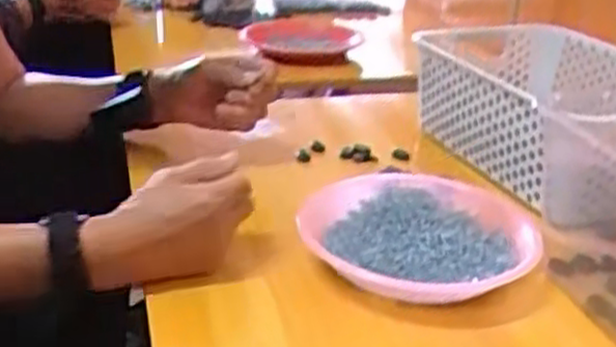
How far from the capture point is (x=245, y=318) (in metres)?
0.595

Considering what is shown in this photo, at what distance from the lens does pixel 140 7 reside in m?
1.524

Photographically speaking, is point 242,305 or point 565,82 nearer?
point 242,305

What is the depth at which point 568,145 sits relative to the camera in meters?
0.694

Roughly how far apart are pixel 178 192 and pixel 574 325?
31.7cm

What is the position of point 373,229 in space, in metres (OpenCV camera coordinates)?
(0.057, 0.048, 0.699)

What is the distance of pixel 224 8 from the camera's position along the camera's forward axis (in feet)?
5.147

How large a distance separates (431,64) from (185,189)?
1.217 ft

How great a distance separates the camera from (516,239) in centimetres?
64.4

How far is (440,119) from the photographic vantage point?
0.896 metres

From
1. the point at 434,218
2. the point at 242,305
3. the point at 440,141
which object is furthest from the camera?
the point at 440,141

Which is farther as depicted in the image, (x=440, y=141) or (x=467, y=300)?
(x=440, y=141)

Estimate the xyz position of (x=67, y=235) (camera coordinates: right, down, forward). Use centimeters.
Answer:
(-17.4, 4.5, 57.5)

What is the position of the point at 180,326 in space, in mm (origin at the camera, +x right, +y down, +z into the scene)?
(-95, 114, 592)

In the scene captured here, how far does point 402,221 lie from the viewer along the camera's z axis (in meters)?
0.698

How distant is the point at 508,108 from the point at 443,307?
0.777ft

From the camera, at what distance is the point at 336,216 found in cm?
71.5

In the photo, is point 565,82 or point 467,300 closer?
point 467,300

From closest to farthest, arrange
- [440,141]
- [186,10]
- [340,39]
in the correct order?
[440,141], [340,39], [186,10]

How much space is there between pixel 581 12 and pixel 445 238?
589 millimetres

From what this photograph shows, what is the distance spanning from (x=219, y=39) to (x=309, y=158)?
53.3 centimetres

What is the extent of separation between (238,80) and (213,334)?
0.936 ft

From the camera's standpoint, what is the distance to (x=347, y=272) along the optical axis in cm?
60.0
